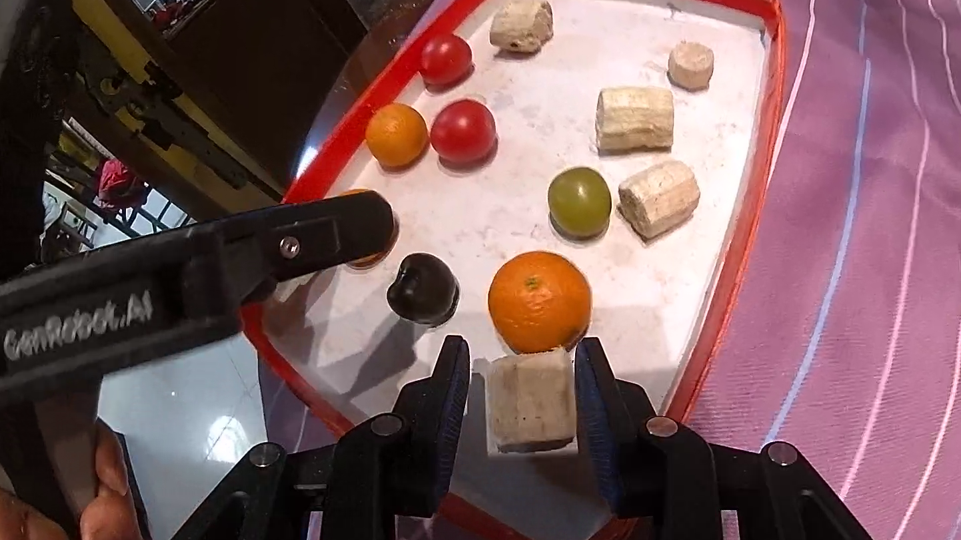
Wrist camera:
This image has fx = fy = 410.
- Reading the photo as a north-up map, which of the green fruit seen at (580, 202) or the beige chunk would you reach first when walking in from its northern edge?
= the green fruit
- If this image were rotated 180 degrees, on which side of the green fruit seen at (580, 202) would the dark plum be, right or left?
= right
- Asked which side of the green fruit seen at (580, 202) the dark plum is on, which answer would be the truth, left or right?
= left
